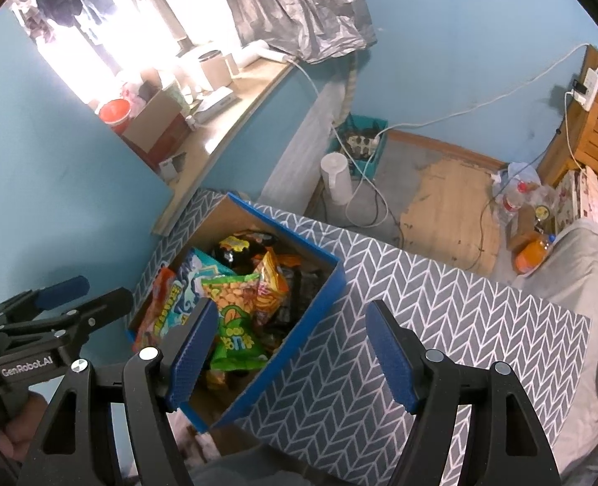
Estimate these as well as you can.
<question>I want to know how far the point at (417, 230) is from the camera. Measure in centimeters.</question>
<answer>That's 111.8 cm.</answer>
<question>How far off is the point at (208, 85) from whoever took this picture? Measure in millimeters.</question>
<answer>Depth: 738 mm.</answer>
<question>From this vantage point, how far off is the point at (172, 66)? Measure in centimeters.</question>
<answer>Somewhere near 60.5 cm.</answer>
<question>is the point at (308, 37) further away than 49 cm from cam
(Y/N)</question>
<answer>Y.</answer>
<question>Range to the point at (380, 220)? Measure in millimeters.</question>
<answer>About 1185 mm.</answer>
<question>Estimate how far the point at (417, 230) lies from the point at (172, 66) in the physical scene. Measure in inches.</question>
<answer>47.3 in</answer>
